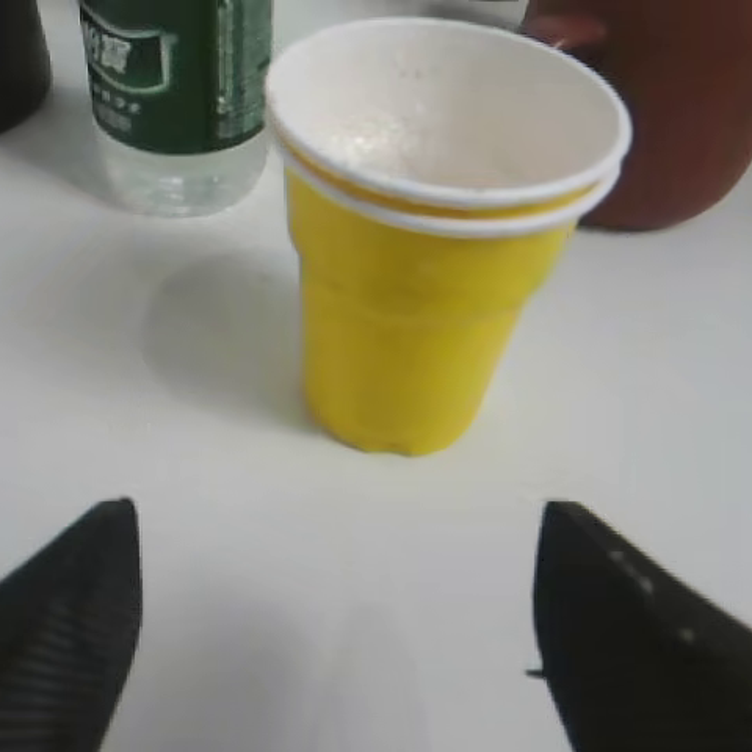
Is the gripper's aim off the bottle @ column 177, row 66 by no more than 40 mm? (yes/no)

no

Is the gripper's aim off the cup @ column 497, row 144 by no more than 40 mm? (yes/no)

no

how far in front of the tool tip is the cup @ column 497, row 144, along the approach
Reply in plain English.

83 mm from the fingertips.

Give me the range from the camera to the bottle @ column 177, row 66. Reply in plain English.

It's 219 mm away.

